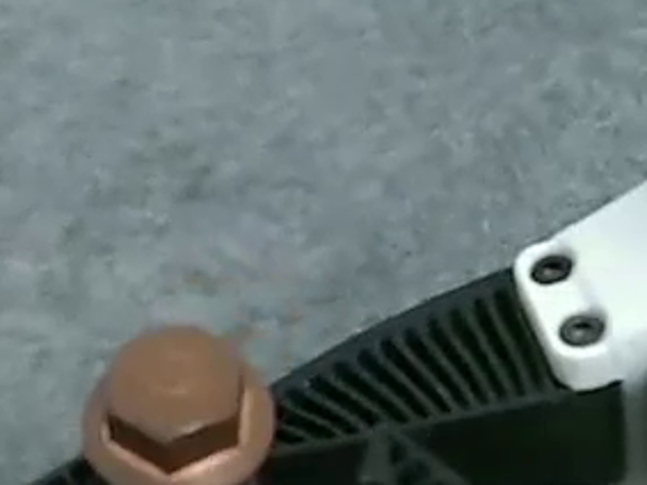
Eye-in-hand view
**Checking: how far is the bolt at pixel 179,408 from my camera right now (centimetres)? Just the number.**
10.7

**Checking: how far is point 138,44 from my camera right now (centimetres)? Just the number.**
47.3

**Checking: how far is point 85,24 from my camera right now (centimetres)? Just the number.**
47.5

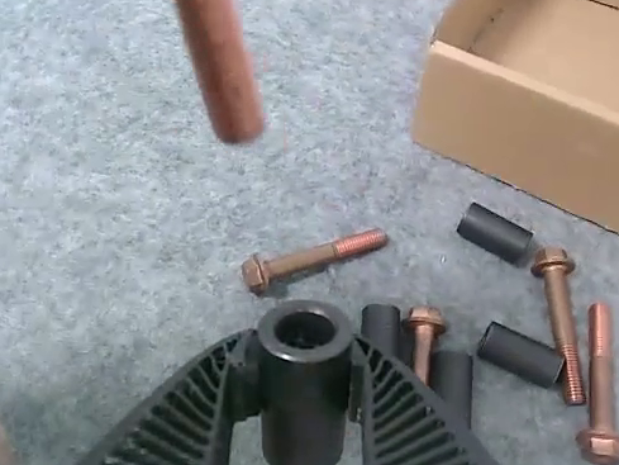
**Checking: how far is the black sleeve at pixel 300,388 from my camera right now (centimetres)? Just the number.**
11.7

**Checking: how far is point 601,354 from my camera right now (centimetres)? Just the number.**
25.3

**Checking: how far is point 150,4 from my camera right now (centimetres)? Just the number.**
40.2

